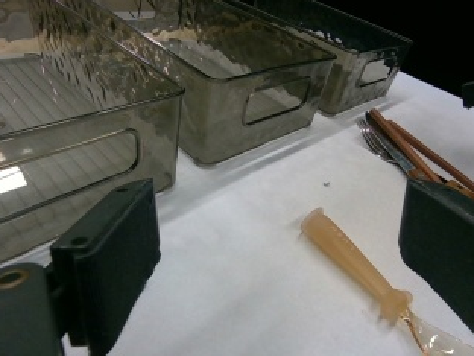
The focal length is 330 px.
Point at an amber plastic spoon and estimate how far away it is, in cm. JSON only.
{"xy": [334, 250], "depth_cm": 21.1}
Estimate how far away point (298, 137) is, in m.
0.334
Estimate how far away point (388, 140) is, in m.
0.346
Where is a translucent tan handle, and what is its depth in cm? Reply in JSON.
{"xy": [319, 228], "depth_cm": 22.0}
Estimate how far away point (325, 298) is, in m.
0.195
